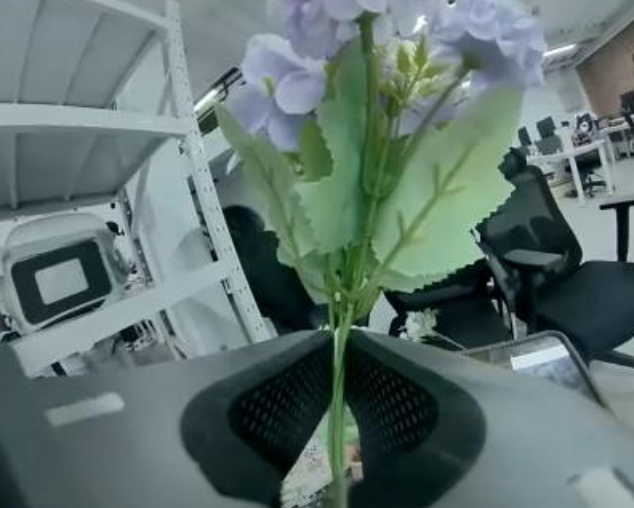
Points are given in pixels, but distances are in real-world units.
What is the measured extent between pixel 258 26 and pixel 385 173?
8.791 feet

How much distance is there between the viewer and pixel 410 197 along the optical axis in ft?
0.292

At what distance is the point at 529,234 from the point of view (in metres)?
0.887

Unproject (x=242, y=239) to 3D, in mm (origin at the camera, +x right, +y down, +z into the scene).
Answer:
(-306, -55, 991)

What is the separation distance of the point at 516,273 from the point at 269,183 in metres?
0.925

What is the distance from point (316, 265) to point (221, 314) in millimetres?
1152

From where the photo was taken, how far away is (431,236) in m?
0.091

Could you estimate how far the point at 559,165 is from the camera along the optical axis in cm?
241.1

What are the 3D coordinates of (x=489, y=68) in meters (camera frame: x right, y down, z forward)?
(0.066, -0.070, 0.063)

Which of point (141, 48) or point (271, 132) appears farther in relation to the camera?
point (141, 48)

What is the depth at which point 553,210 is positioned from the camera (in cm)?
84.8

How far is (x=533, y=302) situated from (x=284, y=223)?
0.906m

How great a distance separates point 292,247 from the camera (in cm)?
10.6

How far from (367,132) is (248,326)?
2.339 feet

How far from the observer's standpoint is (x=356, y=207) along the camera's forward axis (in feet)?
0.310

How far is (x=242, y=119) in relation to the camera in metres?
0.097

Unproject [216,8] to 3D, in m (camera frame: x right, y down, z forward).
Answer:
(-0.891, -1.928, 1.332)

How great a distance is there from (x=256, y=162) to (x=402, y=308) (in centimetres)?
119.3

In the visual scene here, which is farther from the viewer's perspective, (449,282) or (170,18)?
(449,282)

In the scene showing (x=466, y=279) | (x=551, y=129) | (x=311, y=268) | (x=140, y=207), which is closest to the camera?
(x=311, y=268)

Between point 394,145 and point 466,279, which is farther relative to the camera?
point 466,279

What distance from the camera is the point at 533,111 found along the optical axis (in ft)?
8.699

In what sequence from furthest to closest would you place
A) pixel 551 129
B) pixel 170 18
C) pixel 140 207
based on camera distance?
pixel 551 129 → pixel 140 207 → pixel 170 18
